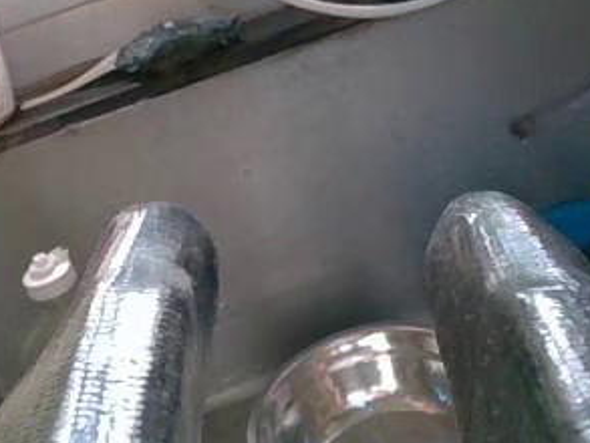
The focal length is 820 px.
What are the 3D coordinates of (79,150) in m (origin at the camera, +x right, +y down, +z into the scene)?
(-0.126, -0.042, 0.468)

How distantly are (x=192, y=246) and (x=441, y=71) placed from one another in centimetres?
42.2

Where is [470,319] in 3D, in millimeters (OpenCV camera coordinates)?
(18, 10, 84)

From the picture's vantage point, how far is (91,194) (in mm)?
479

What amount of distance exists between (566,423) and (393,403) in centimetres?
41.9

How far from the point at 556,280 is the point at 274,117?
0.413m

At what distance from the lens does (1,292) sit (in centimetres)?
49.0

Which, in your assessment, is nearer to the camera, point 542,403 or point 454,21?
point 542,403

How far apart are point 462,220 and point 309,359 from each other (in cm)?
39.1

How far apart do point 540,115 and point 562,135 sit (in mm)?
21

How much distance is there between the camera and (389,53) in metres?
0.479

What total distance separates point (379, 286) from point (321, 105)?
0.432ft

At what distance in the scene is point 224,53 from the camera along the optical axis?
1.544ft

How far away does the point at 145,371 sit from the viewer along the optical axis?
0.065 metres

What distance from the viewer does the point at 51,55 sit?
1.674 ft

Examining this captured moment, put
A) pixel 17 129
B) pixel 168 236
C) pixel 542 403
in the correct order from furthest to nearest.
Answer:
pixel 17 129, pixel 168 236, pixel 542 403

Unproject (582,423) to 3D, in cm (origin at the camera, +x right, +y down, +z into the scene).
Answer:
(2.2, 1.5, 6.2)

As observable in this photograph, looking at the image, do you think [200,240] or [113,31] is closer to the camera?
[200,240]

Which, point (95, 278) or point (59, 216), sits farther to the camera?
point (59, 216)

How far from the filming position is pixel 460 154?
512 millimetres

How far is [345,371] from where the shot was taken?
0.478 meters

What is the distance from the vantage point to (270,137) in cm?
48.6

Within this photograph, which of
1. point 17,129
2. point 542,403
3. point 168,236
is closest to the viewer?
point 542,403
